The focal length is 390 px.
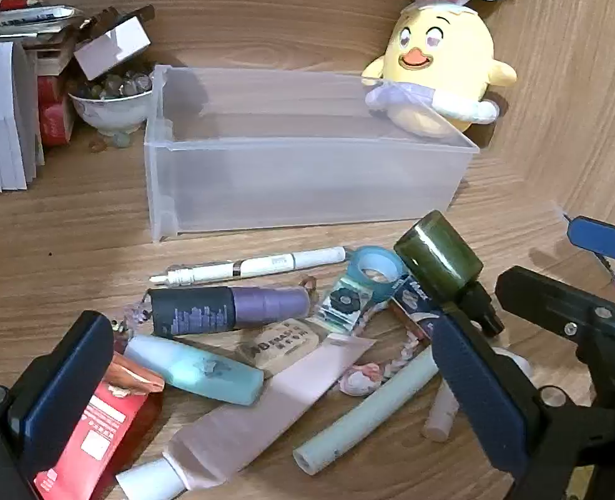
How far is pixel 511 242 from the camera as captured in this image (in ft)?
1.068

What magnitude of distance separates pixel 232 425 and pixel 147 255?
13.6 cm

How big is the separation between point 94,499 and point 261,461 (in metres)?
0.079

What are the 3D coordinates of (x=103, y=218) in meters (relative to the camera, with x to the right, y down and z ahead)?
(-0.153, -0.021, 0.259)

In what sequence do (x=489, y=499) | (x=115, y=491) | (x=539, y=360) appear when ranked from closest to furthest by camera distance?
1. (x=115, y=491)
2. (x=489, y=499)
3. (x=539, y=360)

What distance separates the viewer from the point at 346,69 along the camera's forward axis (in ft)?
1.605

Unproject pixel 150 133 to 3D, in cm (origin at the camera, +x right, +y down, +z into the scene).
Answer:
(-9.4, -6.9, 21.1)

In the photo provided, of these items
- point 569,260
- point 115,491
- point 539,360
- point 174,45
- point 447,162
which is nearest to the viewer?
point 115,491

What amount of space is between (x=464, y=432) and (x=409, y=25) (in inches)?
16.93

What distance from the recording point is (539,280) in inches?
4.94

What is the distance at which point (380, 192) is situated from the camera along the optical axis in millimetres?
290

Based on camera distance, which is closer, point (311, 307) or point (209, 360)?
point (209, 360)

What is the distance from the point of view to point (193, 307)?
190 mm

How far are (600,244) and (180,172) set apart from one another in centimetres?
26.3

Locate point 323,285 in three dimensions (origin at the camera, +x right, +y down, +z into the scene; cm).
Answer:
(1.0, 2.4, 25.3)

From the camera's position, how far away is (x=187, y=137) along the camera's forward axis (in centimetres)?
36.6

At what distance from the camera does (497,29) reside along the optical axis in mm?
407

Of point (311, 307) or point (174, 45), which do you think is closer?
point (311, 307)

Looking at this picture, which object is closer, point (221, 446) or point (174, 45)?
point (221, 446)

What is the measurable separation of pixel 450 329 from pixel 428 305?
136 mm

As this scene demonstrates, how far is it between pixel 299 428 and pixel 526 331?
0.179 meters

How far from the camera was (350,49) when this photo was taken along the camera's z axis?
470 mm

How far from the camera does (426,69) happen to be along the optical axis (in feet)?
1.284
